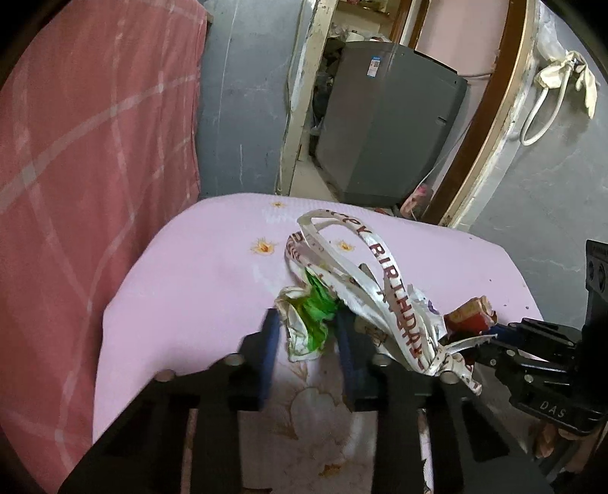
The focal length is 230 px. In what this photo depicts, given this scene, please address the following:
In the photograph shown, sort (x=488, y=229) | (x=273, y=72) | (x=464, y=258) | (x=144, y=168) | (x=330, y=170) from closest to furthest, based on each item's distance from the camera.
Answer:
(x=144, y=168) → (x=464, y=258) → (x=273, y=72) → (x=488, y=229) → (x=330, y=170)

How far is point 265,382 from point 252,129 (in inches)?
20.86

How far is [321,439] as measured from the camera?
0.088 meters

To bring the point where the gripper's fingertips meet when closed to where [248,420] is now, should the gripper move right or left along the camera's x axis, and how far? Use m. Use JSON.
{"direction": "left", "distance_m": 0.027}

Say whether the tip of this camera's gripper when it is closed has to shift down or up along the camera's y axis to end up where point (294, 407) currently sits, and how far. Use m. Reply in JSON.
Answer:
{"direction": "down", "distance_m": 0.040}

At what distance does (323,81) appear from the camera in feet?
3.753

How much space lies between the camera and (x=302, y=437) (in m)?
0.087

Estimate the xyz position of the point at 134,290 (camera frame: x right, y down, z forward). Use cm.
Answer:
(-11.7, 2.4, 12.7)

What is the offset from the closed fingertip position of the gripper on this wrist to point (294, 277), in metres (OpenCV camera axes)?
(-0.007, -0.020, 0.022)

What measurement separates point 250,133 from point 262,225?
40.3cm

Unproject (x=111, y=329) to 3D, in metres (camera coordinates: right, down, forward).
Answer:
(-0.124, 0.047, 0.105)

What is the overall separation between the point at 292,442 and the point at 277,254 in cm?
11.9

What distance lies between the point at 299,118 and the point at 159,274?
0.484m

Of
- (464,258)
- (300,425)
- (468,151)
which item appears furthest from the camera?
(468,151)

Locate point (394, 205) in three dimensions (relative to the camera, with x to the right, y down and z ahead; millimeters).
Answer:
(496, -286, 1219)

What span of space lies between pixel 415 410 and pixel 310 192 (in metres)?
1.206

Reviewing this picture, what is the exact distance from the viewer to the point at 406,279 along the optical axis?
187mm

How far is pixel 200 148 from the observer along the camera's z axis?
0.469 meters

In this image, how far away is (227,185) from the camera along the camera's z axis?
1.846 ft

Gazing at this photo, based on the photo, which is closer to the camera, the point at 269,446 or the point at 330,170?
the point at 269,446

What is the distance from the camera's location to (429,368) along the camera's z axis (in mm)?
90

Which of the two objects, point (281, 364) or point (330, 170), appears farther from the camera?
point (330, 170)

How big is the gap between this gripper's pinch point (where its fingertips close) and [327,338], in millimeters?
18

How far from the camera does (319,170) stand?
1.363 m

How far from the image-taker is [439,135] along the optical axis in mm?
908

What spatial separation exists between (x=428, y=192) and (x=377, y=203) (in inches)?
11.27

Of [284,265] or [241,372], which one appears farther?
[284,265]
